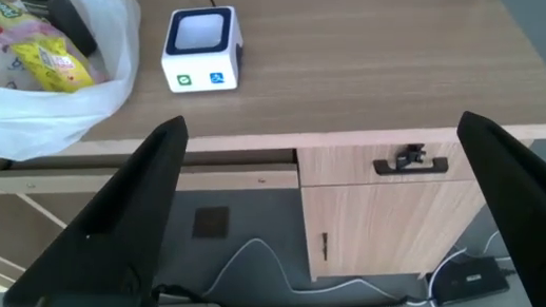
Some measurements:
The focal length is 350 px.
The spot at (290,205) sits 1.132 m from the camera.
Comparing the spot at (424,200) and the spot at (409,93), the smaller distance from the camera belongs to the spot at (409,93).
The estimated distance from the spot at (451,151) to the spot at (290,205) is 0.699 m.
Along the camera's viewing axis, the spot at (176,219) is 1.154 m out.
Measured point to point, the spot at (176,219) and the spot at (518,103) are 1.008 m apart.
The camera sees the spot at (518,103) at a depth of 0.410 m.
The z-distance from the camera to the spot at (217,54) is 0.447 m.
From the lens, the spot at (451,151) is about 0.485 m away.
